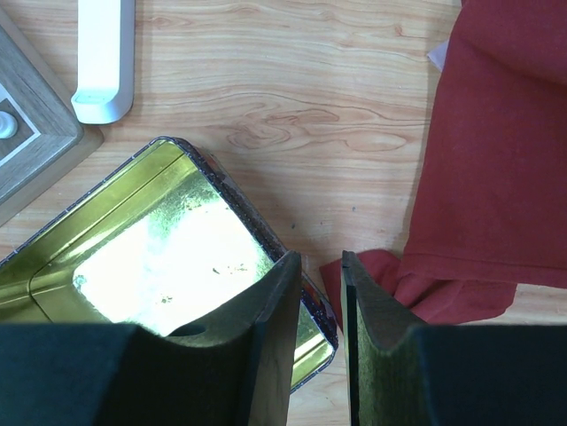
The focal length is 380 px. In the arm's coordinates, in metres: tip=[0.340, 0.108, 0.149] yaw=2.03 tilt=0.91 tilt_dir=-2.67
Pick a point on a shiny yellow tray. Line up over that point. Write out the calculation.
Shiny yellow tray: pixel (163, 243)
Where the gripper would land: (331, 244)
Error right in the image ≈ -0.123 m
Error up in the image ≈ 0.000 m
Image right, in the arm's axes = (cos(yaw), sin(yaw)) = (cos(2.03), sin(2.03)) = (-0.443, 0.896)
Image up, in the arm's axes = (-sin(yaw), cos(yaw)) = (-0.896, -0.443)
Move = error right · image right + error up · image up = -0.123 · (-0.443, 0.896) + 0.000 · (-0.896, -0.443) = (0.054, -0.110) m
Target = tip + move = (0.340, 0.108) + (0.054, -0.110) = (0.394, -0.002) m
Distance to move = √(0.054² + (-0.110)²) = 0.123 m
Lined up to begin with (within 0.02 m)? 0.123 ≥ 0.02, so no
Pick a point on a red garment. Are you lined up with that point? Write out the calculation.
Red garment: pixel (564, 203)
Where the gripper would land: (331, 244)
Error right in the image ≈ 0.130 m
Error up in the image ≈ 0.026 m
Image right, in the arm's axes = (cos(yaw), sin(yaw)) = (cos(2.03), sin(2.03)) = (-0.443, 0.896)
Image up, in the arm's axes = (-sin(yaw), cos(yaw)) = (-0.896, -0.443)
Move = error right · image right + error up · image up = 0.130 · (-0.443, 0.896) + 0.026 · (-0.896, -0.443) = (-0.081, 0.105) m
Target = tip + move = (0.340, 0.108) + (-0.081, 0.105) = (0.259, 0.213) m
Distance to move = √((-0.081)² + 0.105²) = 0.133 m
Lined up (within 0.02 m)? 0.133 ≥ 0.02, so no
